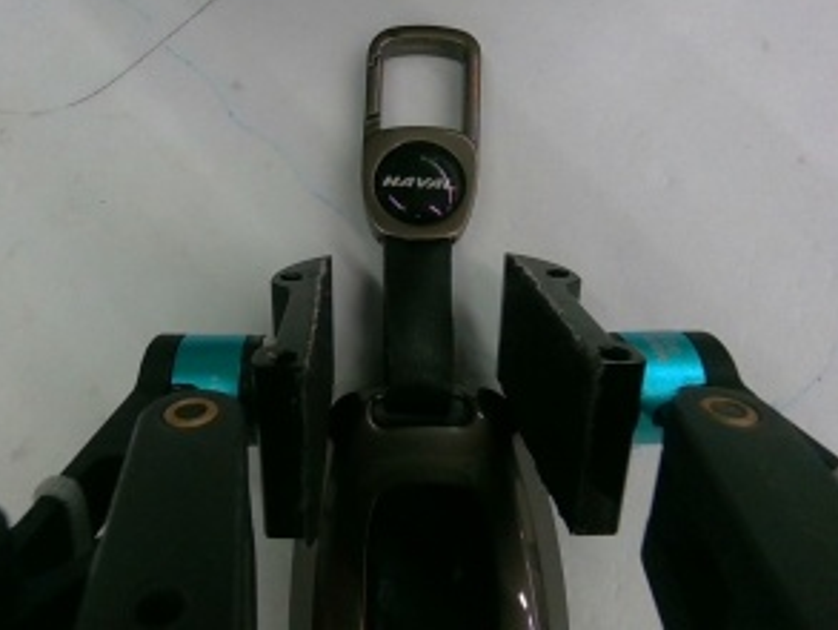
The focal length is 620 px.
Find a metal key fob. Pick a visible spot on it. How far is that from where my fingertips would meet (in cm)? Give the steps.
Where the fingertips would meet: pixel (403, 322), depth ≈ 11.2 cm
Metal key fob: pixel (419, 158), depth ≈ 10.5 cm
Forward = object depth − fingertip depth = 10.5 − 11.2 = -0.7 cm
Right of the fingertips ≈ 0.2 cm
Down from the fingertips ≈ -2.8 cm
Straight-line distance = √(forward² + right² + down²) = √((-0.7)² + 0.2² + (-2.8)²) = 2.9 cm
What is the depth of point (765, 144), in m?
0.11
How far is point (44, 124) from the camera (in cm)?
12.0
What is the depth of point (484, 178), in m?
0.12
